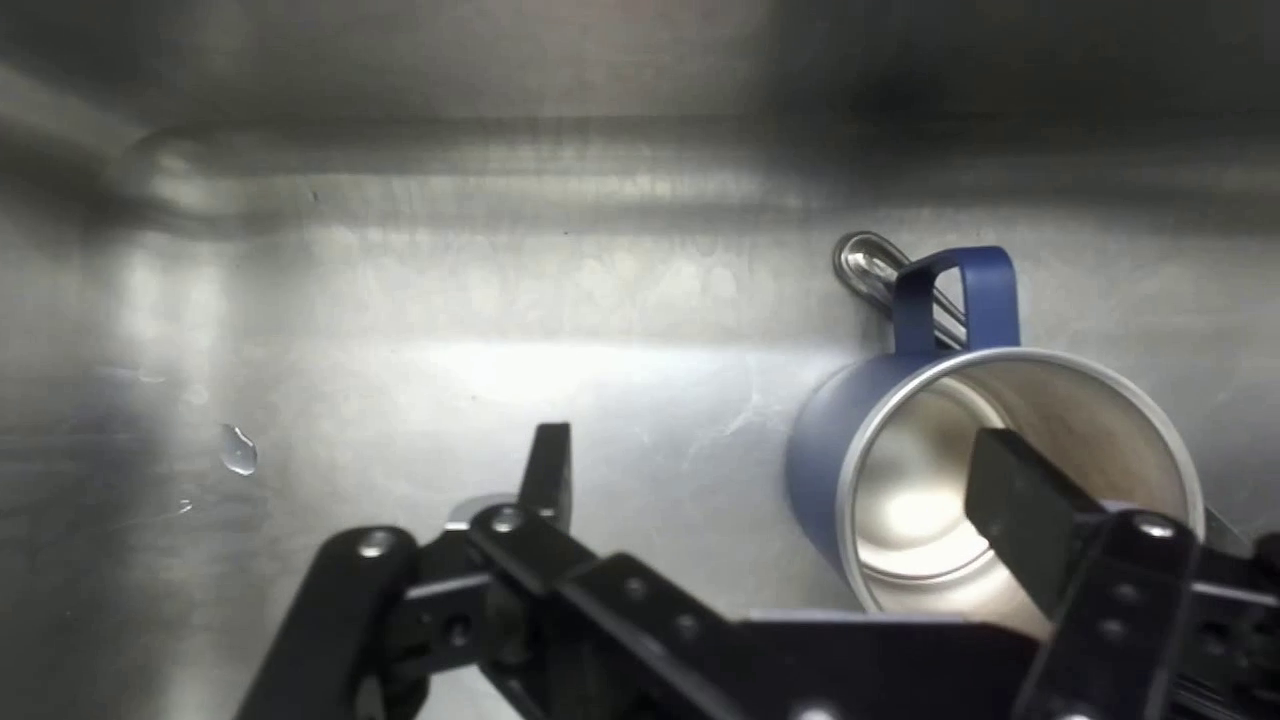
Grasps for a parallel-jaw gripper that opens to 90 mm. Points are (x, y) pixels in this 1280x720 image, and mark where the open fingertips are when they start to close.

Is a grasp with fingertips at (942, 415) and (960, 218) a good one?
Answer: Yes

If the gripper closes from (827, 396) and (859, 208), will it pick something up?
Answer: No

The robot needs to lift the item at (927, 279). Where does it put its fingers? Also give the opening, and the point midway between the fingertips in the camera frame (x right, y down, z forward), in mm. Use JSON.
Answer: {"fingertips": [[965, 412], [987, 217]], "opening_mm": 57, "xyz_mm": [98, -14, 214]}

